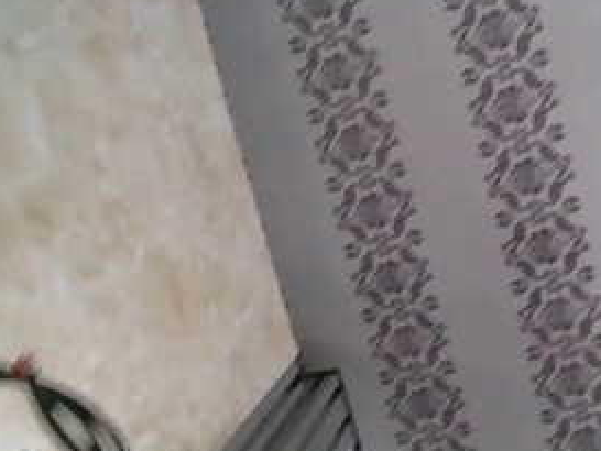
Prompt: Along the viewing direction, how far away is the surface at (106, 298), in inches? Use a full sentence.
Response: The surface at (106, 298) is at a depth of 18.2 inches.

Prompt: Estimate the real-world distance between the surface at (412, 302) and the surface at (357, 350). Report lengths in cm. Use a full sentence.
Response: The direct distance between the surface at (412, 302) and the surface at (357, 350) works out to 6.8 centimeters.

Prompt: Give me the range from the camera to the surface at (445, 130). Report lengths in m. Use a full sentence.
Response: The distance from the camera to the surface at (445, 130) is 0.704 meters.

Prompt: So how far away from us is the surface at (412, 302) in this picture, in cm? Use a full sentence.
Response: From the lens, the surface at (412, 302) is about 74.3 centimeters away.

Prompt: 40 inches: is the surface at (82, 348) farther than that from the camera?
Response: Nope.

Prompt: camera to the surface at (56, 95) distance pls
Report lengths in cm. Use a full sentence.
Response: In this image, the depth of the surface at (56, 95) is roughly 45.9 centimeters.

